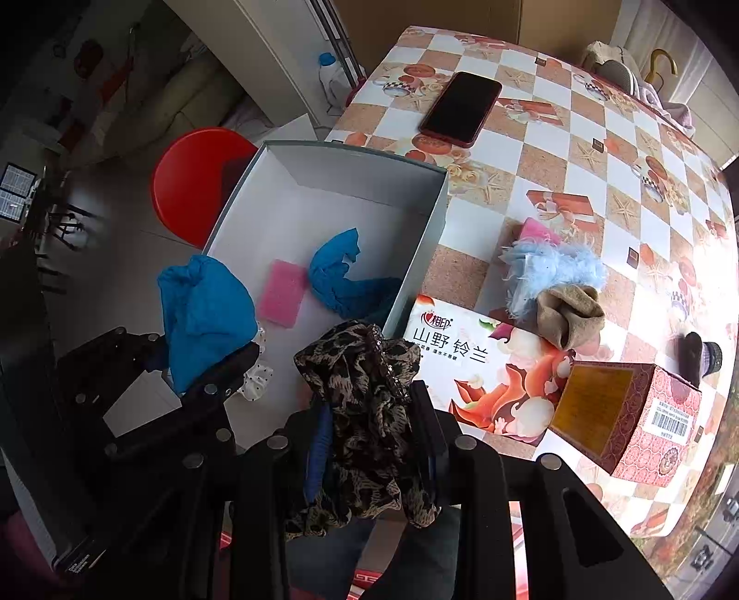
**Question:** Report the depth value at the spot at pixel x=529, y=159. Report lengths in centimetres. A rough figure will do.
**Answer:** 29 cm.

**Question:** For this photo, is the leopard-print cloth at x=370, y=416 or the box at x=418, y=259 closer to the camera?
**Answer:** The leopard-print cloth.

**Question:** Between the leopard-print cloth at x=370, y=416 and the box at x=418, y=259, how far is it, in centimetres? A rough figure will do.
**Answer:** 14 cm.

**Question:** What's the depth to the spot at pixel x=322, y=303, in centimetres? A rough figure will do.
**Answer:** 32 cm.

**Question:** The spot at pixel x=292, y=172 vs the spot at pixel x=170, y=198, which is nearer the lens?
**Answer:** The spot at pixel x=292, y=172.

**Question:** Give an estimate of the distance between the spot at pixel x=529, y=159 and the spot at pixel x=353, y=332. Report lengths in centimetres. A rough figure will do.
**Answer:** 34 cm.

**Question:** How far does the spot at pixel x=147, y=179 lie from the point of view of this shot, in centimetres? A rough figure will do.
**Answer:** 132 cm.

